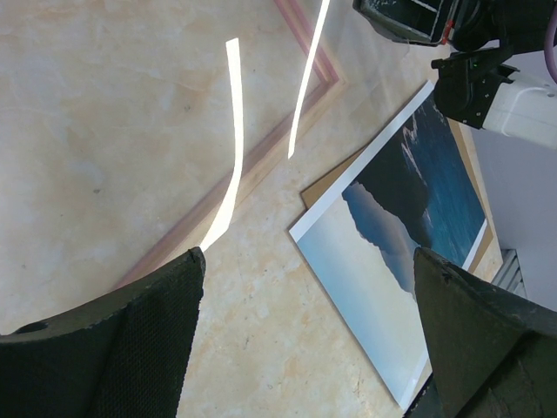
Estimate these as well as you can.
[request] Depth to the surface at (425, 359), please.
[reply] About 51 cm.
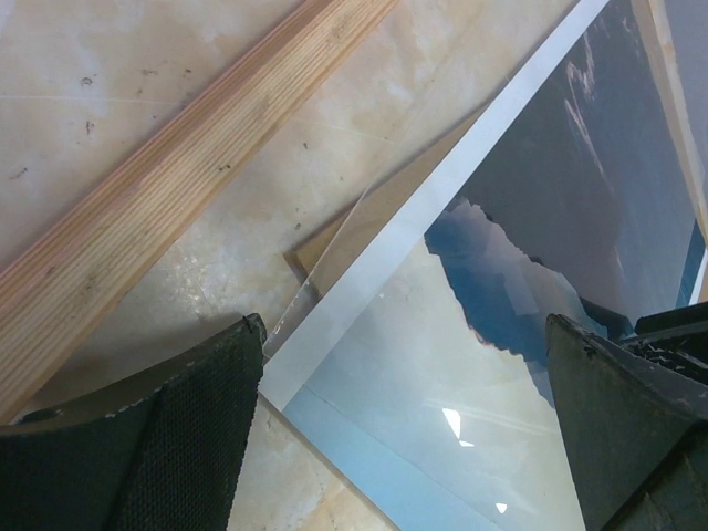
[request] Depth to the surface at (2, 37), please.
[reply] About 12 cm.
